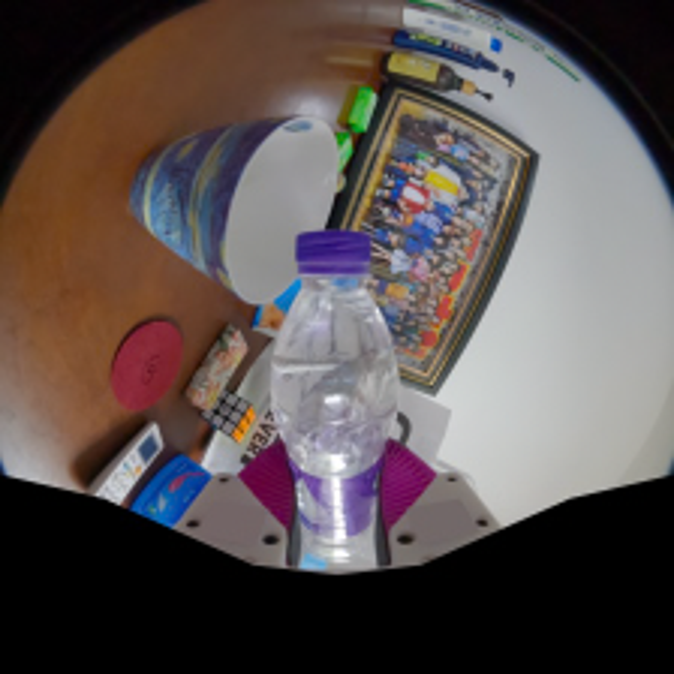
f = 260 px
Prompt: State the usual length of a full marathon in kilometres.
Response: About 42 km

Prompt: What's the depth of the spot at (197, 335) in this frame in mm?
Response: 248 millimetres.

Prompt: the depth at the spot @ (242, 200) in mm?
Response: 73 millimetres.

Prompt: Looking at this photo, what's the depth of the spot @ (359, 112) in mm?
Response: 288 millimetres.

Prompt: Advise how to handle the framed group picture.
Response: Hold it by the frame's edges

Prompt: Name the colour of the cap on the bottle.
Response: Purple

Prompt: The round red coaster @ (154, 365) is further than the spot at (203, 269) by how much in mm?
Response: 98 millimetres.

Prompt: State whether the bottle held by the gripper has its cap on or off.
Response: Cap on

